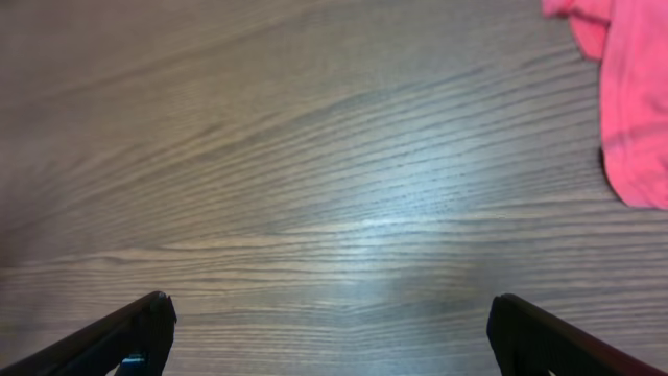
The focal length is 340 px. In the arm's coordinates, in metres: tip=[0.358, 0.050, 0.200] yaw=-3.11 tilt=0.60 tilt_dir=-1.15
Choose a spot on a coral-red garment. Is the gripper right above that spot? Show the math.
Coral-red garment: at (620, 26)
Going straight down, the gripper lands at: (391, 254)
Offset right in the picture ~ 0.176 m
Offset up in the picture ~ 0.176 m
Picture right, in the arm's axes = (cos(yaw), sin(yaw)) = (cos(-3.11), sin(-3.11)) = (-1.000, -0.032)
Picture up, in the arm's axes = (-sin(yaw), cos(yaw)) = (0.032, -1.000)
Move = offset right * picture right + offset up * picture up = 0.176 * (-1.000, -0.032) + 0.176 * (0.032, -1.000) = (-0.170, -0.182) m
New position = tip + move = (0.358, 0.050) + (-0.170, -0.182) = (0.188, -0.132) m
Distance to move = sqrt((-0.170)**2 + (-0.182)**2) = 0.249 m
Lined up (within 0.02 m)? 0.249 >= 0.02, so no
